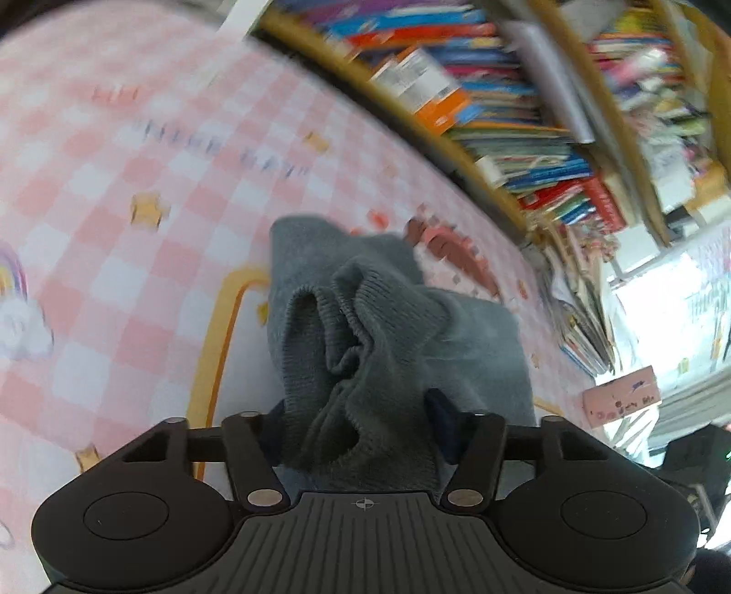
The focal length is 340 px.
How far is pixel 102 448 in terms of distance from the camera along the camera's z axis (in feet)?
0.346

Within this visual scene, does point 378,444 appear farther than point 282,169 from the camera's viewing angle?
No

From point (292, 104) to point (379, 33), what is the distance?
0.728 ft

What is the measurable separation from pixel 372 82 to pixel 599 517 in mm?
511

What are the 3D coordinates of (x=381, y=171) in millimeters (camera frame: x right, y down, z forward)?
(18, -168, 371)

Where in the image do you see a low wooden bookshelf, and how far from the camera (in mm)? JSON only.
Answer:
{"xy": [502, 114], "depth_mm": 475}

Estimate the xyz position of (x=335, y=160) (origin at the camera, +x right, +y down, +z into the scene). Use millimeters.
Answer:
(-31, -155, 315)

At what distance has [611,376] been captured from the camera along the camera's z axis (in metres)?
0.615

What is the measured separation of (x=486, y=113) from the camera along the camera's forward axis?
477mm

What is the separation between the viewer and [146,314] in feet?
0.475

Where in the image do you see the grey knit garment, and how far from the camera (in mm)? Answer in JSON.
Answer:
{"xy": [393, 329], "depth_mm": 132}

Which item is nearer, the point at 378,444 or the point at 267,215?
the point at 378,444

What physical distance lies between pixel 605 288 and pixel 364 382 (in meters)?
0.697

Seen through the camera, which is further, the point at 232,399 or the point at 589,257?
the point at 589,257

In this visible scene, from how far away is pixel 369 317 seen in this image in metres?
0.127

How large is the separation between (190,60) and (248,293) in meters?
0.268

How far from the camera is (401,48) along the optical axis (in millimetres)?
391

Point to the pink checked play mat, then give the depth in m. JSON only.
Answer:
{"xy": [137, 237], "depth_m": 0.154}

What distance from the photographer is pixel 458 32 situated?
367 mm

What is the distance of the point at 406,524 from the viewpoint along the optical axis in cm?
5.3
